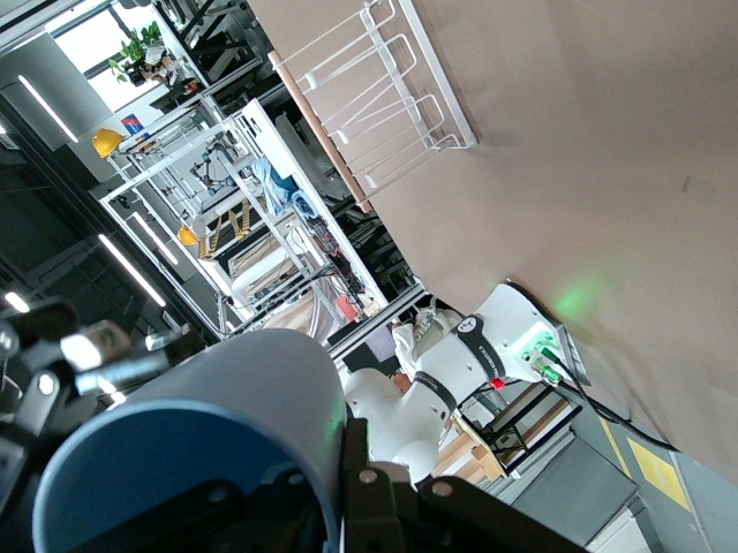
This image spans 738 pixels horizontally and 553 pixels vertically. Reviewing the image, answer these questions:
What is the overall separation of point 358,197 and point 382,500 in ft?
2.159

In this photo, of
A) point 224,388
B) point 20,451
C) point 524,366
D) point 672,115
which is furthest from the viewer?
point 524,366

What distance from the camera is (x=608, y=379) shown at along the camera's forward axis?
2.541 ft

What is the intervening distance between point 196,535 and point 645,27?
1.389ft

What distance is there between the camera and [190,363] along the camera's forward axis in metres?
0.136

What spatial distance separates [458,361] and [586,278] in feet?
0.950

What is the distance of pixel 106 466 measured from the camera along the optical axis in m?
0.130

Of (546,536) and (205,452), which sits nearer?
(546,536)

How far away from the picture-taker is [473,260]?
0.996 metres

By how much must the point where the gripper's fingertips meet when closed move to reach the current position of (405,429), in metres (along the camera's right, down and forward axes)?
(0.069, 0.201, 0.607)

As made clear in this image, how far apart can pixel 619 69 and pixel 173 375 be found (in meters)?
0.422

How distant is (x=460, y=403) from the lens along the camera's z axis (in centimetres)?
84.3

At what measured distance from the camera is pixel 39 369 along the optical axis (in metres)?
0.248

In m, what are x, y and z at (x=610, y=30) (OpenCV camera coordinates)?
(0.195, -0.203, 0.362)

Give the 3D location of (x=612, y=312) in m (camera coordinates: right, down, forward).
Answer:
(0.339, 0.049, 0.625)

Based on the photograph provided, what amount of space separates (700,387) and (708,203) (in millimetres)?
296

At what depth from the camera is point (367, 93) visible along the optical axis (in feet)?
2.788

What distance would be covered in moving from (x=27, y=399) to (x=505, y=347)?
0.724 metres

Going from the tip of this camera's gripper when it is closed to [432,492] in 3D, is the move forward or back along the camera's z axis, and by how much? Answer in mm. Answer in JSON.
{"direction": "back", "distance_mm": 55}

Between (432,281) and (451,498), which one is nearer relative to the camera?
(451,498)

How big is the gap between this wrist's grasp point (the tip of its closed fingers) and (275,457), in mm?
41

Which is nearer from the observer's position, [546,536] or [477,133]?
[546,536]

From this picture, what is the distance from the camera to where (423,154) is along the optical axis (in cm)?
77.2

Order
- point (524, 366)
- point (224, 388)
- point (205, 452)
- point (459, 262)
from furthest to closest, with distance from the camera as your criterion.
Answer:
1. point (459, 262)
2. point (524, 366)
3. point (205, 452)
4. point (224, 388)

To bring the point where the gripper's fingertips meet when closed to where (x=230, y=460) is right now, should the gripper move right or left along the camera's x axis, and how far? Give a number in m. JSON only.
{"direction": "left", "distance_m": 0.046}

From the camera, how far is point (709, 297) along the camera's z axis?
17.79 inches

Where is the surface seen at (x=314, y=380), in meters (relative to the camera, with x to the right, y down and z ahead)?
(-0.019, 0.034, 0.147)
